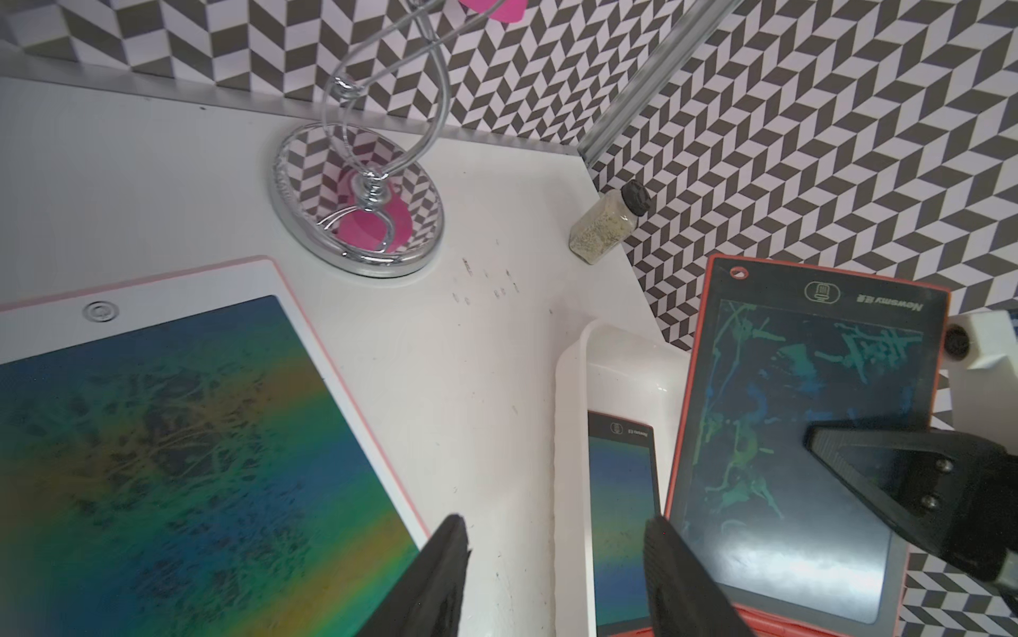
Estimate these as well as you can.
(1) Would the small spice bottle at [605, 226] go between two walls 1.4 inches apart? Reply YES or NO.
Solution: NO
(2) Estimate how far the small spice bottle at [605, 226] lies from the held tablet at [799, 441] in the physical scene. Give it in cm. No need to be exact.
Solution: 34 centimeters
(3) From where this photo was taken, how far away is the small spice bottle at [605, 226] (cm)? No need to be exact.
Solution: 48 centimeters
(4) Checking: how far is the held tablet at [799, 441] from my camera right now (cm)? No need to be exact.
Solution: 22 centimeters
